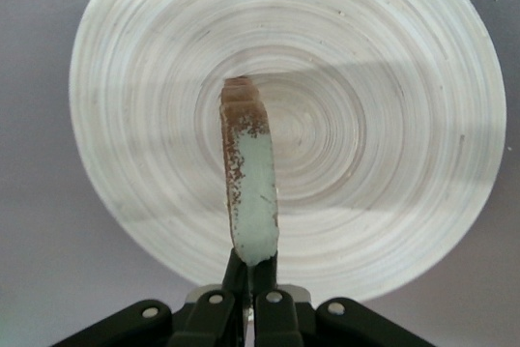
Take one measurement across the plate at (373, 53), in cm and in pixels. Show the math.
Physical size: about 29.4 cm
Edge pixels: (71, 66), (505, 131)
Size in the image = sqrt((505 - 71)^2 + (131 - 66)^2) = 439 px
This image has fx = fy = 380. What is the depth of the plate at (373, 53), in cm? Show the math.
Distance = focal length * physical size / size in the image = 380 * 29.4 / 439 = 25.4 cm
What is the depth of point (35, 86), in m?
0.330
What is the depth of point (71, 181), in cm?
36.8
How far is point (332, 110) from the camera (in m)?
0.275
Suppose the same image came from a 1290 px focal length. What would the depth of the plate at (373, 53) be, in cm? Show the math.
Distance = focal length * physical size / size in the image = 1290 * 29.4 / 439 = 86.4 cm
